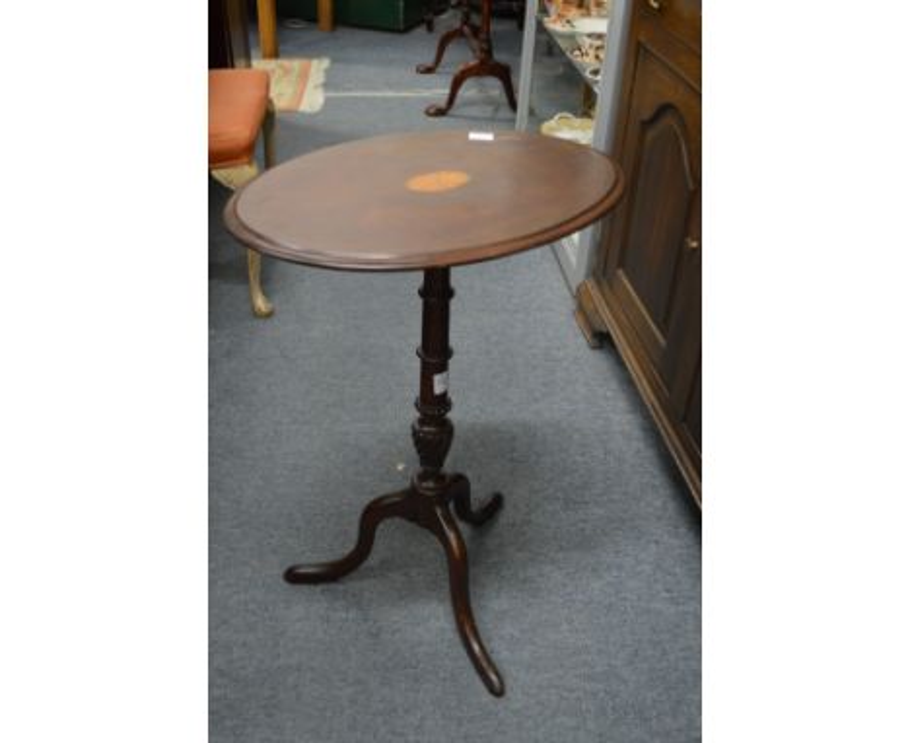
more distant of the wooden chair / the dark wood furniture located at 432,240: wooden chair
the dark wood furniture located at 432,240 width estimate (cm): 48
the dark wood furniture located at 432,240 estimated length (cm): 73
